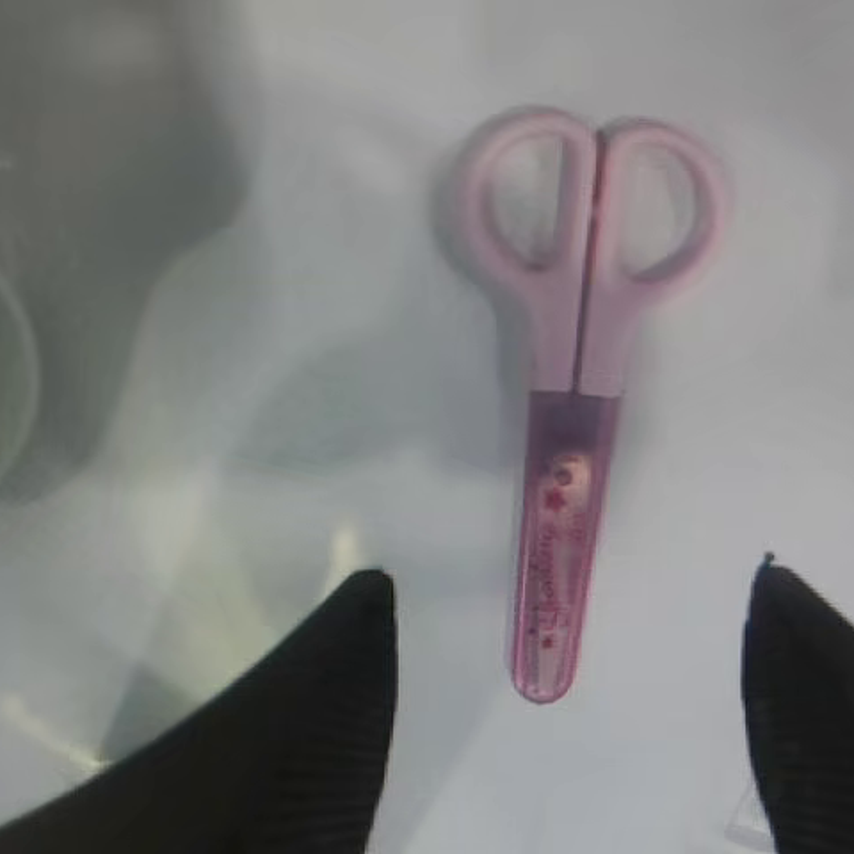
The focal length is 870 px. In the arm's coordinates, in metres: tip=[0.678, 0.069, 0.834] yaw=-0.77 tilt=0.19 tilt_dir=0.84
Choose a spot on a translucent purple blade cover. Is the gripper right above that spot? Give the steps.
Translucent purple blade cover: pixel (572, 483)
Where the gripper would land: (568, 495)
Error right in the picture ≈ 0.001 m
Error up in the picture ≈ 0.004 m
Picture right, in the arm's axes = (cos(yaw), sin(yaw)) = (cos(-0.77), sin(-0.77)) = (0.718, -0.696)
Picture up, in the arm's axes = (-sin(yaw), cos(yaw)) = (0.696, 0.718)
Move = error right * picture right + error up * picture up = 0.001 * (0.718, -0.696) + 0.004 * (0.696, 0.718) = (0.004, 0.002) m
Target = tip + move = (0.678, 0.069) + (0.004, 0.002) = (0.682, 0.071) m
Distance to move = sqrt(0.004^2 + 0.002^2) = 0.004 m
Lined up (within 0.02 m)? 0.004 < 0.02, so yes
